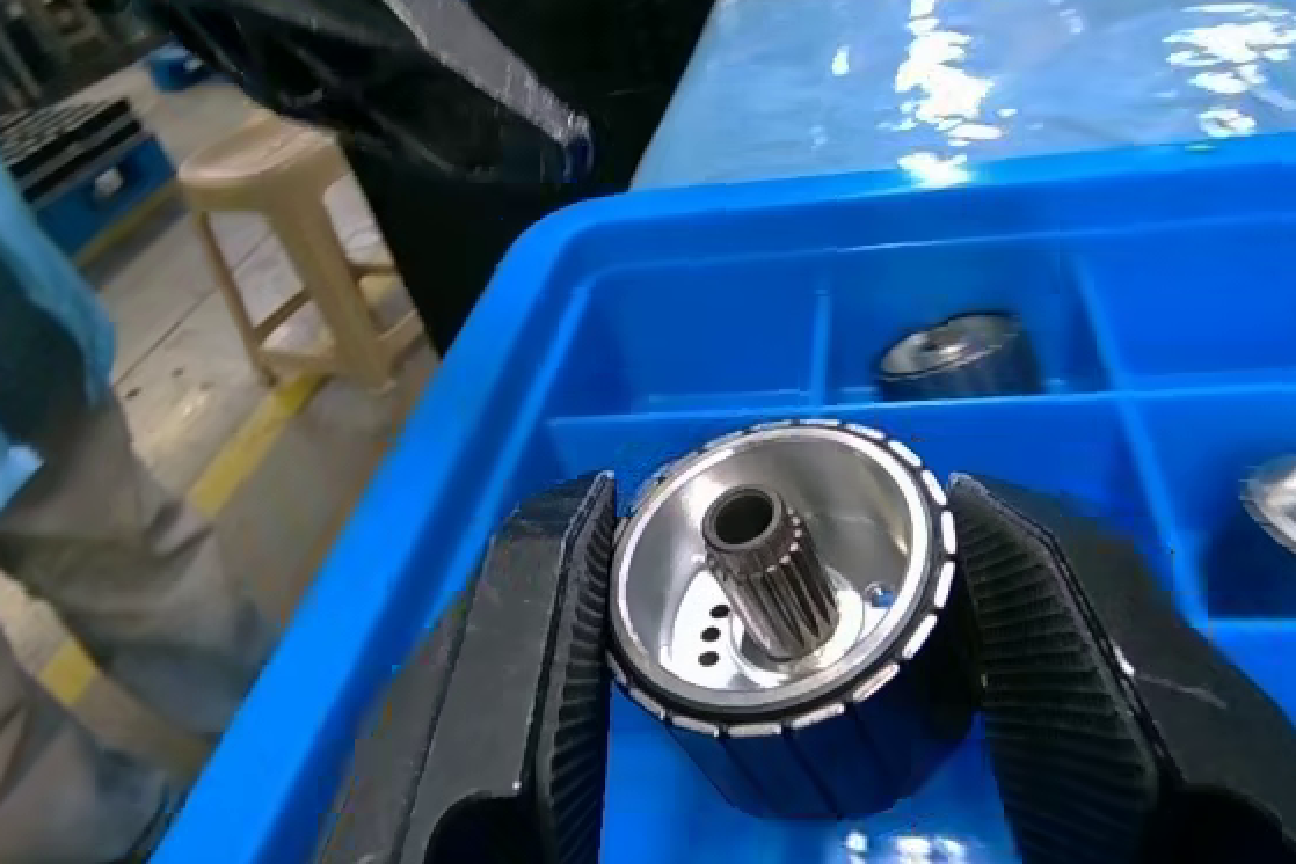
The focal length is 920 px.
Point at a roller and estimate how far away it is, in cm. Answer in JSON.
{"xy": [782, 612], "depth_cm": 8.6}
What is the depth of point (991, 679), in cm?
8.4
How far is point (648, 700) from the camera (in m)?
0.09
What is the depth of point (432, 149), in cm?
10.9
